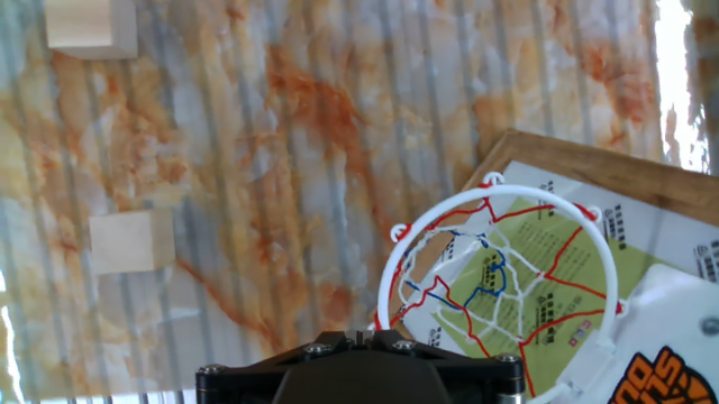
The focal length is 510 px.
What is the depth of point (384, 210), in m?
0.558
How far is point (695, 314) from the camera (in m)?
0.290
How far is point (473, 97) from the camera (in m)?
0.549
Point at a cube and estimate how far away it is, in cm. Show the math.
Location: (130, 235)
Opposite edges: (130, 213), (134, 271)
Apparent span = sqrt((134 - 130)^2 + (271 - 213)^2) = 58 px
Actual span: about 5.7 cm
Distance from the camera = focal length * actual span / apparent span = 510 * 5.7 / 58 = 50.1 cm
